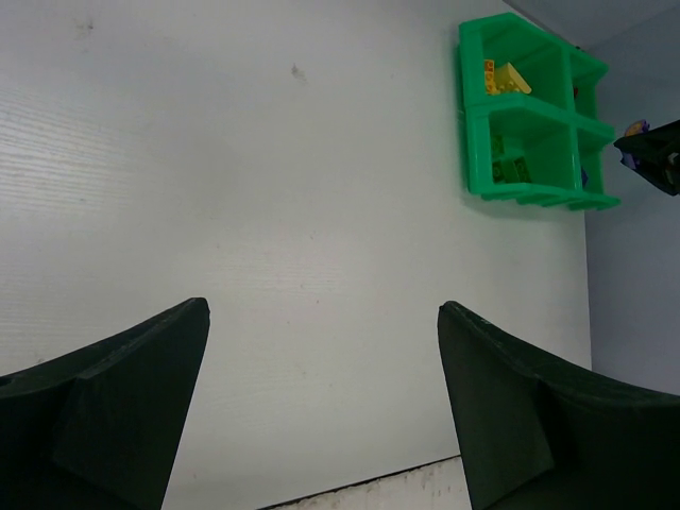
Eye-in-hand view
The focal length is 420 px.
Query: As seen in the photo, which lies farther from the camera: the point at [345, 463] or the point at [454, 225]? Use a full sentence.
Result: Checking the point at [345, 463] against the point at [454, 225], the farther from the camera turns out to be the point at [454, 225].
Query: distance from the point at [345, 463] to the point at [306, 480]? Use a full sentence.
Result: distance from the point at [345, 463] to the point at [306, 480] is roughly 47 mm
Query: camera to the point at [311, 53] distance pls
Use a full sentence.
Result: From the lens, the point at [311, 53] is about 452 mm away.
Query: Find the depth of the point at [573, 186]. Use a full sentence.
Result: The camera's distance to the point at [573, 186] comes out to 600 mm.
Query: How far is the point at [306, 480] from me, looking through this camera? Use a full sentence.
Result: The depth of the point at [306, 480] is 407 mm.
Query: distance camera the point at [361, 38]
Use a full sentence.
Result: In this image, the depth of the point at [361, 38] is roughly 494 mm.
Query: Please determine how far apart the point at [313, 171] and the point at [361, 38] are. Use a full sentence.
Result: The Euclidean distance from the point at [313, 171] to the point at [361, 38] measures 187 mm.
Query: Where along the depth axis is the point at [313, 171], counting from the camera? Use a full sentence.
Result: From where the picture was taken, the point at [313, 171] is about 441 mm away.
